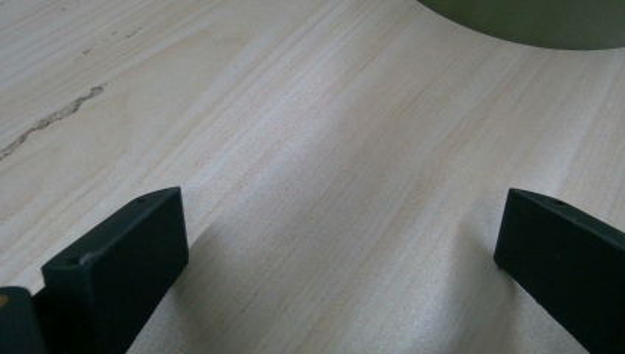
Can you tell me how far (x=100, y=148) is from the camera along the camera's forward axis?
11.6 centimetres

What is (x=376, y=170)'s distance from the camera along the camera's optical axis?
0.369 feet

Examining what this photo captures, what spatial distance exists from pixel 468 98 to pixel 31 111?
0.561 ft

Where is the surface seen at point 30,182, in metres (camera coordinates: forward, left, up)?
(0.110, 0.098, -0.002)

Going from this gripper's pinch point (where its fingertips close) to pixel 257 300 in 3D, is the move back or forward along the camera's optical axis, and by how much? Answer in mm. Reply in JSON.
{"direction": "back", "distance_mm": 20}

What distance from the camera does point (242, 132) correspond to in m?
0.119

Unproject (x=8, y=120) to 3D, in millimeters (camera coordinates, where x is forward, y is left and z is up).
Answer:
(121, 116, 22)

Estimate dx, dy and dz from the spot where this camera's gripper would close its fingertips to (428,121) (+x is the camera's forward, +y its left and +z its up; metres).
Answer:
(0.008, -0.034, 0.029)

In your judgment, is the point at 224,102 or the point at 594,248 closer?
the point at 594,248

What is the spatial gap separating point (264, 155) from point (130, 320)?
0.217ft

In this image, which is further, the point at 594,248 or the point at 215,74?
the point at 215,74

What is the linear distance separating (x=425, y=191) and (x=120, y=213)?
0.090m

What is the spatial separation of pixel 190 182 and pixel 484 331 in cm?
10.2

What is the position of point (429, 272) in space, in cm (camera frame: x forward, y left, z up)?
(9.7, -3.6, -2.9)

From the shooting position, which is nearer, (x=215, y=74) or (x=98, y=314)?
(x=98, y=314)

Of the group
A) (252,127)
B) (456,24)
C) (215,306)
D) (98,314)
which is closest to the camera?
(98,314)

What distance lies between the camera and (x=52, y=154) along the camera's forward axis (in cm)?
11.5

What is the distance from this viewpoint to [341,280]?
0.096 meters

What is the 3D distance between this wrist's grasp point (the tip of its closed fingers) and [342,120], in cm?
3.0

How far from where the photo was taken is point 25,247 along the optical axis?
10.0 centimetres

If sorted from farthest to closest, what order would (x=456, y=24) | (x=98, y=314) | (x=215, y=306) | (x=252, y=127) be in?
(x=456, y=24) → (x=252, y=127) → (x=215, y=306) → (x=98, y=314)

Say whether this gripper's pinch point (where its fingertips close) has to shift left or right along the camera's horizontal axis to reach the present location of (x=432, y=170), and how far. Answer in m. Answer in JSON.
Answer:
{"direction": "right", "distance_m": 0.033}

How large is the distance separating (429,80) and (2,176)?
0.162 m

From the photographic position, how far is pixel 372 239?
0.333 feet

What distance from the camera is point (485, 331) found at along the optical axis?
0.090 meters

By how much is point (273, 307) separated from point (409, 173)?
6.3cm

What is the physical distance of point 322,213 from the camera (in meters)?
0.105
